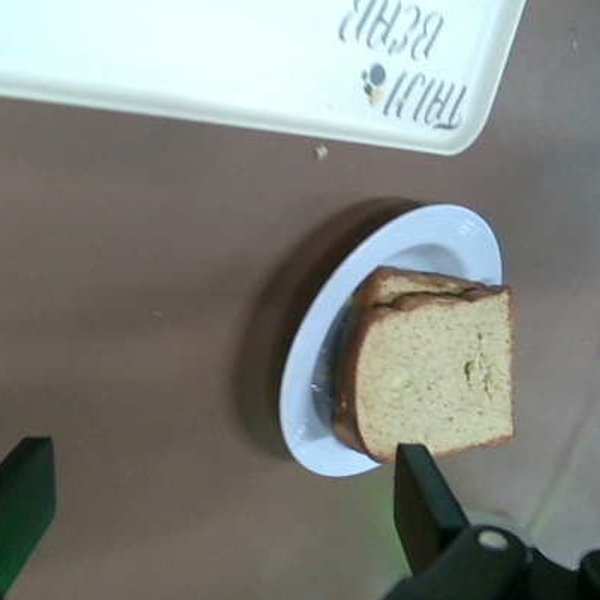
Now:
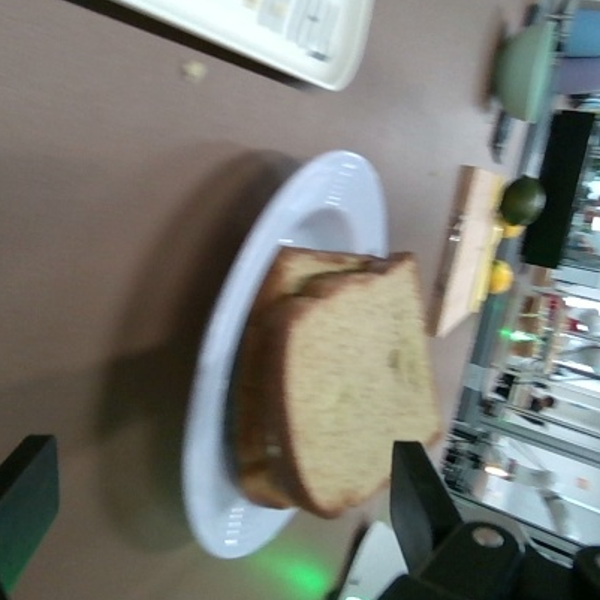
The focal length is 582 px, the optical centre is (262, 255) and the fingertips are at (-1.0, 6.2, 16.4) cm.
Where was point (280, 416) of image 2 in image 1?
[351, 384]
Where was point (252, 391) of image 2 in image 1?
[343, 364]
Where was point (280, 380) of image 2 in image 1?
[355, 360]
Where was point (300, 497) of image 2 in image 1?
[361, 443]
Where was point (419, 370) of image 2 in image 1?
[497, 382]
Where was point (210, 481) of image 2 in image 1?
[302, 415]
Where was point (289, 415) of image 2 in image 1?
[357, 384]
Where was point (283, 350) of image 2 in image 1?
[361, 341]
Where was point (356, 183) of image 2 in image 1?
[466, 226]
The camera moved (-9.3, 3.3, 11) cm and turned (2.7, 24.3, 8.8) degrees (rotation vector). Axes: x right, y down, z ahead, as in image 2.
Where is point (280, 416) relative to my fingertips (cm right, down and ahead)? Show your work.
Match in image 1: (351, 384)
Lens distortion: small
Without the rotation = (351, 384) rotated by (-2.7, -24.3, -8.8) degrees = (122, 420)
Parallax in x = 122 - 280 = -158 px
Pixels from centre = 122 - 262 = -140 px
Depth = (focal length * move right - pixels from centre * move ahead) / parallax = (582 * (-9.3) - (-140) * 11) / (-158) = (-5412.6 - (-1540)) / (-158) = -3872.6 / (-158) = 24.5 cm
Right of the camera = (x - centre x) * depth / focal length = (280 - 262) * 24.5 / 582 = 0.8 cm
Down from the camera = (y - centre y) * depth / focal length = (416 - 255) * 24.5 / 582 = 6.8 cm
From the fingertips = (right, down, depth) - fingertips = (0.8, 6.8, 24.5) - (-1.0, 6.2, 16.4) = (1.8, 0.6, 8.1) cm
Is that point where the fingertips would close? no
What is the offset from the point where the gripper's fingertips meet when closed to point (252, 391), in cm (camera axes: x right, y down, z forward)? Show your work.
Match in image 1: (343, 364)
Lens distortion: small
Without the rotation = (343, 364) rotated by (-2.7, -24.3, -8.8) degrees = (111, 402)
Parallax in x = 111 - 252 = -141 px
Pixels from centre = 111 - 262 = -151 px
Depth = (focal length * move right - pixels from centre * move ahead) / parallax = (582 * (-9.3) - (-151) * 11) / (-141) = (-5412.6 - (-1661)) / (-141) = -3751.6 / (-141) = 26.6 cm
Right of the camera = (x - centre x) * depth / focal length = (252 - 262) * 26.6 / 582 = -0.5 cm
Down from the camera = (y - centre y) * depth / focal length = (391 - 255) * 26.6 / 582 = 6.2 cm
From the fingertips = (right, down, depth) - fingertips = (-0.5, 6.2, 26.6) - (-1.0, 6.2, 16.4) = (0.5, 0.0, 10.2) cm
Is that point where the fingertips would close? no
